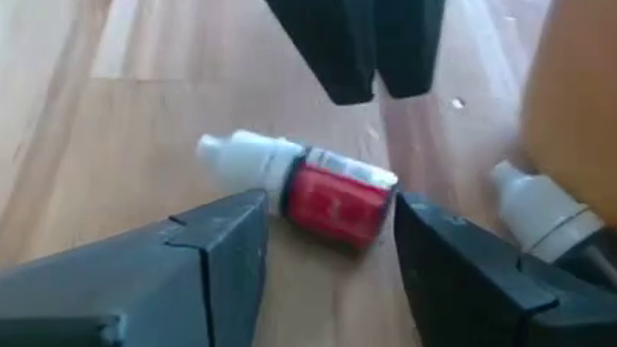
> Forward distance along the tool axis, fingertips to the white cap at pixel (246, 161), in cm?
1.4 cm.
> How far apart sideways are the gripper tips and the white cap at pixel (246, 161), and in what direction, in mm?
Just about 21 mm left.
